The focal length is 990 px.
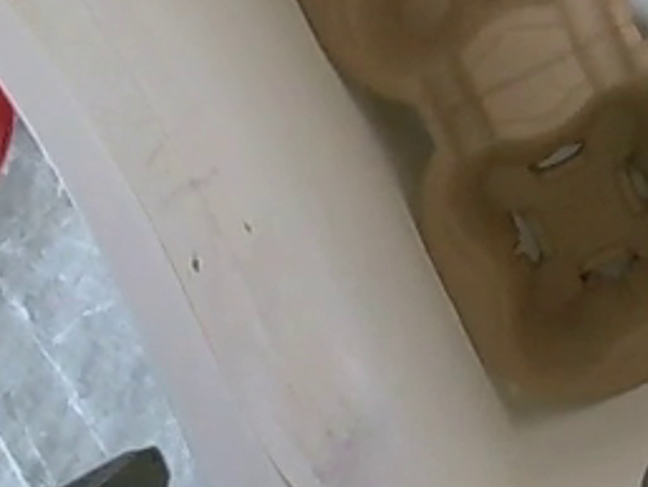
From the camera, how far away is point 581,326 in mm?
341

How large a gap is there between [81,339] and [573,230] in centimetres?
19.5

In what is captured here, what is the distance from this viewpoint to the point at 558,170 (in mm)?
334

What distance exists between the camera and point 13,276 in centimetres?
39.7

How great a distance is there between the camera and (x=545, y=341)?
0.34 m

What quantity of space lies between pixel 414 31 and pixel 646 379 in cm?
14.2

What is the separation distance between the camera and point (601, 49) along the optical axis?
320 millimetres

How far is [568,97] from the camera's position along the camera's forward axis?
326mm

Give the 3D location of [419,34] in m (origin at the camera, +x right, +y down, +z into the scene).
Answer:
(0.032, -0.067, 0.330)

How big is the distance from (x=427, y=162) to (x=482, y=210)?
2.5cm

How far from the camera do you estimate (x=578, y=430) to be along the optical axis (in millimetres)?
330

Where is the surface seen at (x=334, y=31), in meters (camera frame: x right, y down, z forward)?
(0.004, -0.067, 0.329)

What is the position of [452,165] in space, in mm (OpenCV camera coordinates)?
(44, -26, 334)

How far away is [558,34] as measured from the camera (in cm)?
32.2

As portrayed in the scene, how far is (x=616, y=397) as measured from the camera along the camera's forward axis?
1.099 ft
